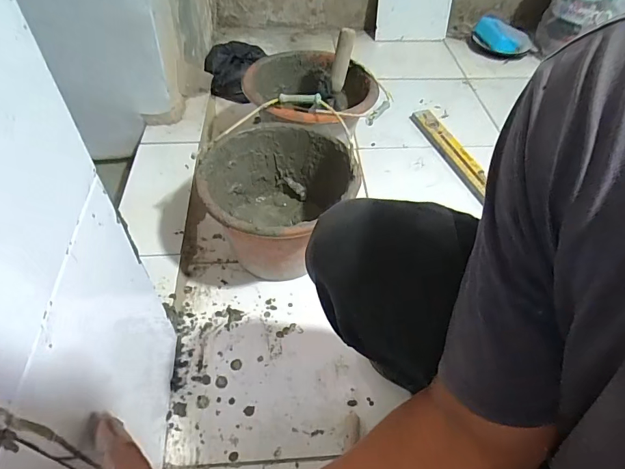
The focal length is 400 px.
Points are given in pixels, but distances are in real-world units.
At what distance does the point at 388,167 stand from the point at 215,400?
67.8 cm

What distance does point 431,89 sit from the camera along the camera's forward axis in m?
1.271

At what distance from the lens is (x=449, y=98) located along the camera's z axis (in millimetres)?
1223

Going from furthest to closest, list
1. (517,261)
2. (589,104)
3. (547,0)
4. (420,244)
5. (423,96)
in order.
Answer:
(547,0) → (423,96) → (420,244) → (517,261) → (589,104)

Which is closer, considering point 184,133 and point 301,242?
point 301,242

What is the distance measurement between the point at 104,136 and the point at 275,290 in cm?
67.5

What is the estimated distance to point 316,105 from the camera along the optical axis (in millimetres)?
779

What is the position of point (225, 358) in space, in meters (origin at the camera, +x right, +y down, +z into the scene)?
(-0.142, 0.202, 0.652)

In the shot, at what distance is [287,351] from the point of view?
2.177 feet

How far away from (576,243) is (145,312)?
2.189ft

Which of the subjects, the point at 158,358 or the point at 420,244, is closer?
the point at 420,244

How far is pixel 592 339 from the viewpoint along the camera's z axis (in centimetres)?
21.0

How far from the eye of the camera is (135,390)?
608mm

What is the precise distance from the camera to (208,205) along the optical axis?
0.613 meters

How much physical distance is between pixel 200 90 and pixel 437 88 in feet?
2.398

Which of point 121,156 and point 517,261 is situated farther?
point 121,156

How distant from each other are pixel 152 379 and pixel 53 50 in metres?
0.764

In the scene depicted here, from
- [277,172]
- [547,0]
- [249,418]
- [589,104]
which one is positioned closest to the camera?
[589,104]

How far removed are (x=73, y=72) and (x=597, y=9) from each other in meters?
1.499

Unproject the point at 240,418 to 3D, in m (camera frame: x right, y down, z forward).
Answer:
(-0.106, 0.271, 0.592)

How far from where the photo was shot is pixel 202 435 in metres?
0.574

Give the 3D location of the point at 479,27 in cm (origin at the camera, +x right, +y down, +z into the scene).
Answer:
(60.9, -75.9, 146.6)

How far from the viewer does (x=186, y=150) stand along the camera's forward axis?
98.2 centimetres
